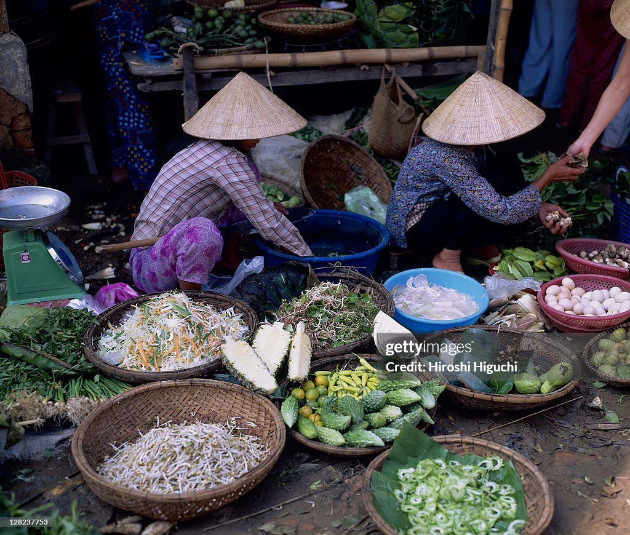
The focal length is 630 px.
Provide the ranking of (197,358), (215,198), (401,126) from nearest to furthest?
1. (197,358)
2. (215,198)
3. (401,126)

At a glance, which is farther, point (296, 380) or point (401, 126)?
point (401, 126)

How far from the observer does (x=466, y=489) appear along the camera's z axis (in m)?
2.42

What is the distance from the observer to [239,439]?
2.77 m

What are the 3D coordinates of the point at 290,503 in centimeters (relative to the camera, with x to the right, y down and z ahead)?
(-10, 100, 265)

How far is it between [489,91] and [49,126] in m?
3.86

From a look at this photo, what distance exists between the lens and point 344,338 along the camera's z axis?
332 centimetres

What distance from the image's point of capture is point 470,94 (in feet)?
12.5

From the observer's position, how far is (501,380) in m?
3.10

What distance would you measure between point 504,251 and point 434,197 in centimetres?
63

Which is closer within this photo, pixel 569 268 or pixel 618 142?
pixel 569 268

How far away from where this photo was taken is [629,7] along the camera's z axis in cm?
365

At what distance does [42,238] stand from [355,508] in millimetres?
2264

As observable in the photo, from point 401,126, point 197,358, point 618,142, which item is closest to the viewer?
point 197,358

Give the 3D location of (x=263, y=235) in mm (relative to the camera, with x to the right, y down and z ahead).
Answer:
(-313, -193, 3828)

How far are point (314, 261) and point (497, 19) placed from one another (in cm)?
241

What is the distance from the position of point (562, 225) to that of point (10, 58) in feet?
12.9

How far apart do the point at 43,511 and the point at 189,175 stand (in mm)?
1946

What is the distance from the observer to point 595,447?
296 cm

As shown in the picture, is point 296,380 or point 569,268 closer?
point 296,380

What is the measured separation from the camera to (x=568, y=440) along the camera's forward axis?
300 centimetres

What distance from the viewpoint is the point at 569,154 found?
402cm

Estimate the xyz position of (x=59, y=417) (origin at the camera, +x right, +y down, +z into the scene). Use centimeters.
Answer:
(-118, 70, 292)
